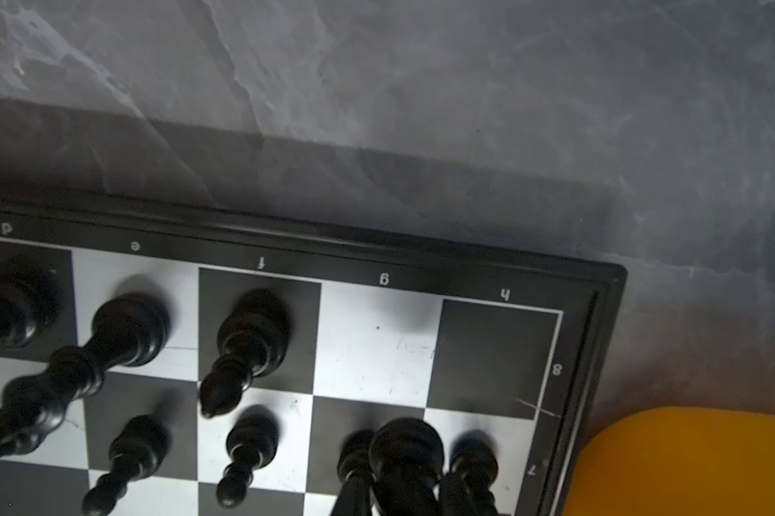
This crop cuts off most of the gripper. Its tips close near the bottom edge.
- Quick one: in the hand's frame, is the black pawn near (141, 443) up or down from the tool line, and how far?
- 2.1 cm down
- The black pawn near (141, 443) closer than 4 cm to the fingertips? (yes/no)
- no
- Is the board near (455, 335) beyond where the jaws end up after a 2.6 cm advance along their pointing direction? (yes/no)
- yes
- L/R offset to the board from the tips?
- 1.8 cm to the right
